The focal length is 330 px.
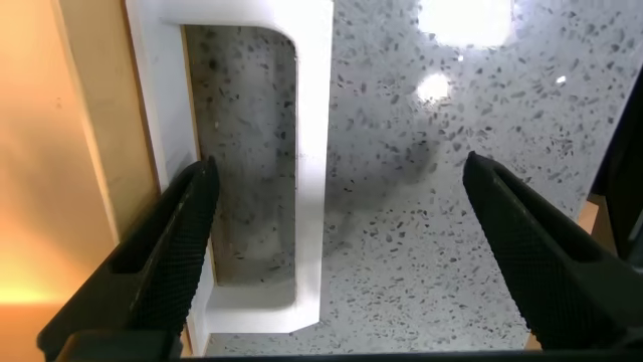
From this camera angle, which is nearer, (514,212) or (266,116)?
(514,212)

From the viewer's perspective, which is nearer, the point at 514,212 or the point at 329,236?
the point at 514,212

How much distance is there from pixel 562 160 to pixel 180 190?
16.6 cm

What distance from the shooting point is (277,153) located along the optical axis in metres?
0.152

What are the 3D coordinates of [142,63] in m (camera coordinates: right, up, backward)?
(-0.052, 0.035, -0.096)

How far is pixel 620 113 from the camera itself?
141 millimetres

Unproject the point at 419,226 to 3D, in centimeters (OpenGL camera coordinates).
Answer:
(5.4, -2.4, -16.7)

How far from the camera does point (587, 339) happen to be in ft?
0.219

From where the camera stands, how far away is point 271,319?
0.496 ft

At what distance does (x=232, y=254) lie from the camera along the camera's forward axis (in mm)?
178

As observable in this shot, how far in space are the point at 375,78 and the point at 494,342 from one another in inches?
7.16

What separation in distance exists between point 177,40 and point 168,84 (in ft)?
0.058

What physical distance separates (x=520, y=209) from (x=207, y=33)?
0.418ft

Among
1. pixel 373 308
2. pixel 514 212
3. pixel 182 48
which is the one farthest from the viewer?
pixel 373 308

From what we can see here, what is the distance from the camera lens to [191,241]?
0.095 m

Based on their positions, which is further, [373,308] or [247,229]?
[373,308]

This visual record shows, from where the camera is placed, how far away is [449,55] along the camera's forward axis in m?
0.132

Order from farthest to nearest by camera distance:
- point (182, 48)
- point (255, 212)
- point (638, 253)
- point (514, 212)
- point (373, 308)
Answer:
point (638, 253) > point (373, 308) > point (255, 212) > point (182, 48) > point (514, 212)

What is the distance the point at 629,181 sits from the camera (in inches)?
9.00

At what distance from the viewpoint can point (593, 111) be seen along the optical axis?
0.141m

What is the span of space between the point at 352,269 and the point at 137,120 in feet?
0.427

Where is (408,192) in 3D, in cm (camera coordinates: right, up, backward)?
(4.6, -0.6, -15.9)

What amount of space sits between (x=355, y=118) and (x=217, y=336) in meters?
0.161
